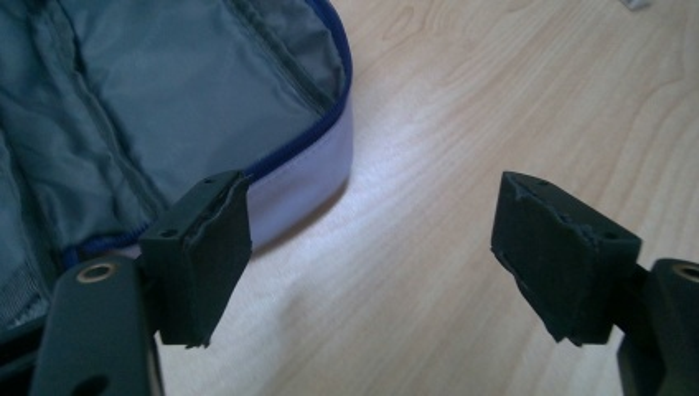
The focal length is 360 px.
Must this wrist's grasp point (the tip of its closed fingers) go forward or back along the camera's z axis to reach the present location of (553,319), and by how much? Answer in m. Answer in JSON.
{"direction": "back", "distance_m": 0.032}

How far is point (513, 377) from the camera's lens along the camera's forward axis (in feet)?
0.482

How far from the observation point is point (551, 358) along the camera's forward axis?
150 mm

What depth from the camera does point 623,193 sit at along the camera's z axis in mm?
184

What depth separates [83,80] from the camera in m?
0.190

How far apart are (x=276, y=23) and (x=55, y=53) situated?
0.122 m

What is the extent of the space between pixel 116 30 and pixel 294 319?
19.3 centimetres

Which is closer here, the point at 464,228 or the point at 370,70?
the point at 464,228

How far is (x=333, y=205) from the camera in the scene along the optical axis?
174 mm

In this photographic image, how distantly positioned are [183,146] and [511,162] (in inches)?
6.59

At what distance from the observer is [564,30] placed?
0.756ft

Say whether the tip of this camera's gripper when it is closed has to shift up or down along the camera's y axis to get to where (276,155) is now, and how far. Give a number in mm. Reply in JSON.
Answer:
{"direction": "up", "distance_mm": 24}

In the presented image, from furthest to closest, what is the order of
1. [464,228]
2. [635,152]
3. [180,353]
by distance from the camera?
[635,152] > [464,228] > [180,353]

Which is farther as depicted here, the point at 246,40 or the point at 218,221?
the point at 246,40

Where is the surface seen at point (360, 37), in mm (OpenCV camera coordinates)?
(6, -99, 219)

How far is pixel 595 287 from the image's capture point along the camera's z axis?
0.234 feet

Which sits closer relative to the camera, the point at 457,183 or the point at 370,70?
the point at 457,183

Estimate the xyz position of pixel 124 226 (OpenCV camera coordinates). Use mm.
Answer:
(-95, 12, 149)

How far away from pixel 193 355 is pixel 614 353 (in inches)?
6.95

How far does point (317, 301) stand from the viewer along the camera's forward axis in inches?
6.13

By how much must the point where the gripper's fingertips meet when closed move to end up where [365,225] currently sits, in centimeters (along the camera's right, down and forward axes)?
(-0.2, 0.5, 5.7)

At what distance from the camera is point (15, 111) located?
16.7 centimetres

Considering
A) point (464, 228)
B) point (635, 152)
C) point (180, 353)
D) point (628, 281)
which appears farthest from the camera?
point (635, 152)

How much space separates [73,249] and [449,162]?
16.9 centimetres

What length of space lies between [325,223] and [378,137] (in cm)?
5.5

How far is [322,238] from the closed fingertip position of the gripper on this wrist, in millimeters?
59

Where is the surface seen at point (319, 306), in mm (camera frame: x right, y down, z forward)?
(-13, 47, 155)
